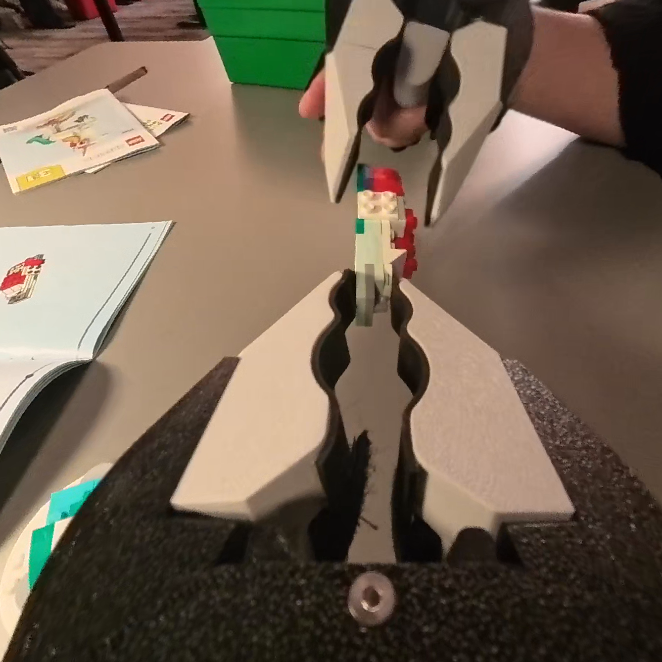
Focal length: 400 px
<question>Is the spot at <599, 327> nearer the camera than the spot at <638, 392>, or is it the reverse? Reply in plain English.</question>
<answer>The spot at <638, 392> is in front.</answer>
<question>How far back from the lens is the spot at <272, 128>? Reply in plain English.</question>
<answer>The depth is 41 centimeters.</answer>
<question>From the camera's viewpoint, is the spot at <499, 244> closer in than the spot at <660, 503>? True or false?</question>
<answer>False</answer>
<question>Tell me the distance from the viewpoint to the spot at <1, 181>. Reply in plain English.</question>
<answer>39 centimeters from the camera.</answer>
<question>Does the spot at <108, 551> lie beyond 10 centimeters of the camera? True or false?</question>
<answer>False</answer>
